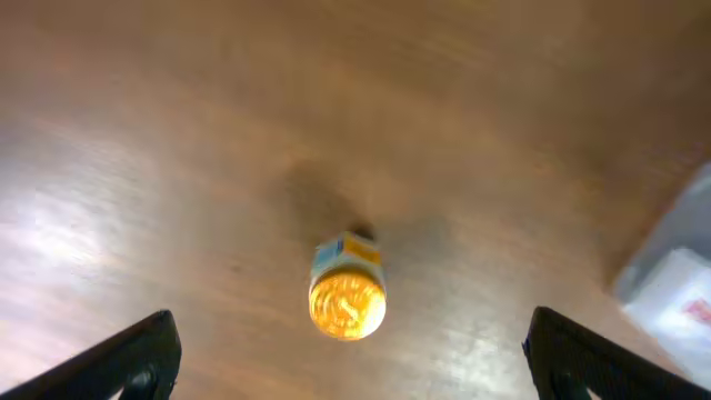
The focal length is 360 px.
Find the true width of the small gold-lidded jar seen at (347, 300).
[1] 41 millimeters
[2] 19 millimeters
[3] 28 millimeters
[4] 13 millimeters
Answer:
[1] 41 millimeters
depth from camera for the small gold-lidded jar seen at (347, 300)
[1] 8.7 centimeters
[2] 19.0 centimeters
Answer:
[2] 19.0 centimeters
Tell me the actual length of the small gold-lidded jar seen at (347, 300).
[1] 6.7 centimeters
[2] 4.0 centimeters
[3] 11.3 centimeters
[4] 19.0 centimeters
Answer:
[1] 6.7 centimeters
